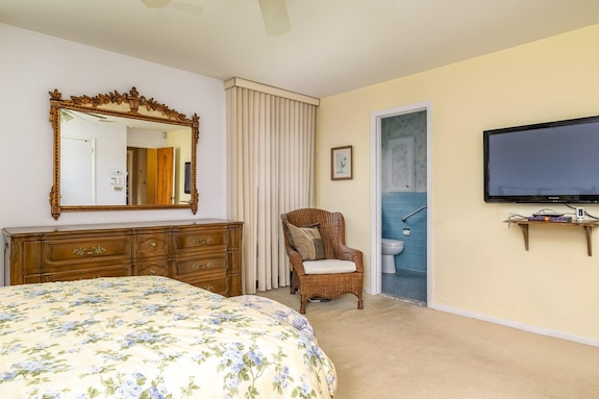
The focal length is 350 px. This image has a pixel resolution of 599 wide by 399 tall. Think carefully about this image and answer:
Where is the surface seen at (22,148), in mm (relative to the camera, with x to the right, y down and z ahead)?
(-2197, -405, 2782)

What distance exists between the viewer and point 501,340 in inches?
109

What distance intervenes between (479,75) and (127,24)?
3066 mm

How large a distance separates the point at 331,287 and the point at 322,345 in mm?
849

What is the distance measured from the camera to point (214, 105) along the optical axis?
3.97m

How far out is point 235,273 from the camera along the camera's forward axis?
3510mm

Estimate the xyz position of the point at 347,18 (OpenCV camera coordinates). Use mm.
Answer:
(349, -1320, 2550)

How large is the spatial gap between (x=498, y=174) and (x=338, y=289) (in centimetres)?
181

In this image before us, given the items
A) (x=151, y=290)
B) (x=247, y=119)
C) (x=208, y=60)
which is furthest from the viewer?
(x=247, y=119)

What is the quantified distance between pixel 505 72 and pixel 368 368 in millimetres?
2754

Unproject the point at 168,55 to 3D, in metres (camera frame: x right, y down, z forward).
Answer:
(-1.23, -1.35, 3.29)

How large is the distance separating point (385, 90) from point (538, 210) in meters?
1.99

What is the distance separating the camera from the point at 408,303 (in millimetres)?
3761

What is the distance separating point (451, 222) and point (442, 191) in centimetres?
33

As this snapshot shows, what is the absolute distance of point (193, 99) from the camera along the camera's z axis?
3799 millimetres

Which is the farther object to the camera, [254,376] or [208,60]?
[208,60]

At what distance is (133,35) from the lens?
288 cm

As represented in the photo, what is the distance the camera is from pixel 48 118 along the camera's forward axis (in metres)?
2.89

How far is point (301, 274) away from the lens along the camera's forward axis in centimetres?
343

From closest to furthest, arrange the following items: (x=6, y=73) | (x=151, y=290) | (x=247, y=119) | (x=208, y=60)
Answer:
(x=151, y=290) → (x=6, y=73) → (x=208, y=60) → (x=247, y=119)

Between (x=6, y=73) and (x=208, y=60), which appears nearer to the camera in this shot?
(x=6, y=73)

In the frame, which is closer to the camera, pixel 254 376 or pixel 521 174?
pixel 254 376

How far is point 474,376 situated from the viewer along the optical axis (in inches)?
86.3
